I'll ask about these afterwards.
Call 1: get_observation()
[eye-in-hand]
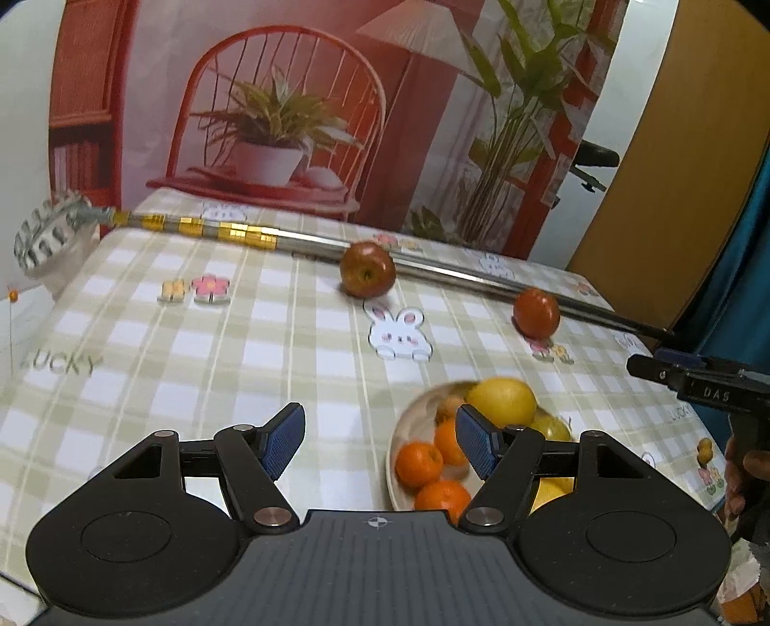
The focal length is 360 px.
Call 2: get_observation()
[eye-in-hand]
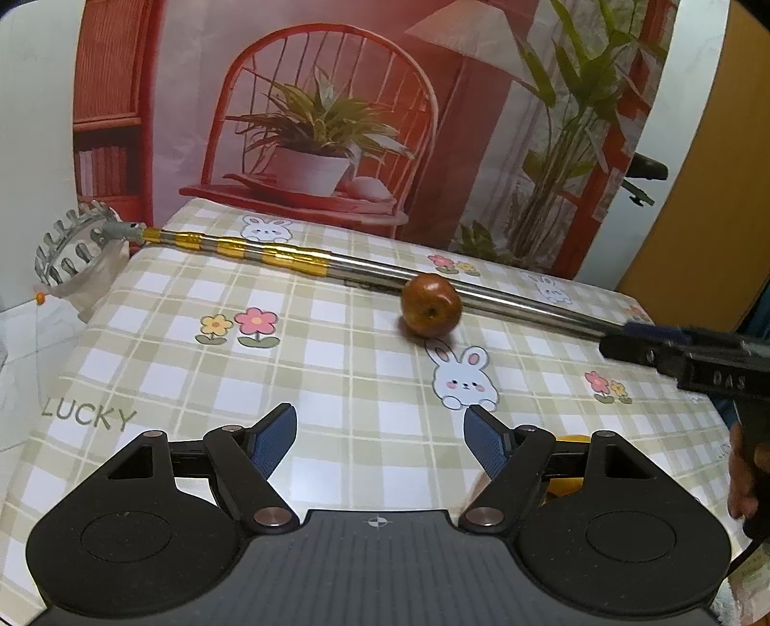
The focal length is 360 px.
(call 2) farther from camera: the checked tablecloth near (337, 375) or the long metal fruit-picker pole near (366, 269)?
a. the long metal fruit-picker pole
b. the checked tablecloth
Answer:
a.
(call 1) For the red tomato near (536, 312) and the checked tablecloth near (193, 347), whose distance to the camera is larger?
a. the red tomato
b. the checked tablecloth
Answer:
a.
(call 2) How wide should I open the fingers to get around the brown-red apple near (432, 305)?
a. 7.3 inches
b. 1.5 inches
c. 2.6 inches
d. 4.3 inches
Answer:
c.
